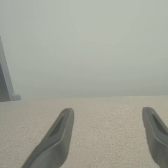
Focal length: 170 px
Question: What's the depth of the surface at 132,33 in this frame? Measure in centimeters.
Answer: It's about 71.4 cm away.

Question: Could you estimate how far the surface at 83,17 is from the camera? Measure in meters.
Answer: 0.708 m, roughly.

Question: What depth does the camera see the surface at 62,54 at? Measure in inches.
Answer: Close to 30.4 in.

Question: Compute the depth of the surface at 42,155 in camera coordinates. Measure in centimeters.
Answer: I'd say 7.2 cm.

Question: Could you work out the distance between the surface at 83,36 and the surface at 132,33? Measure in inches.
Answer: 7.9 in or so.

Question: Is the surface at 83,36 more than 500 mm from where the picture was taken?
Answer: Yep

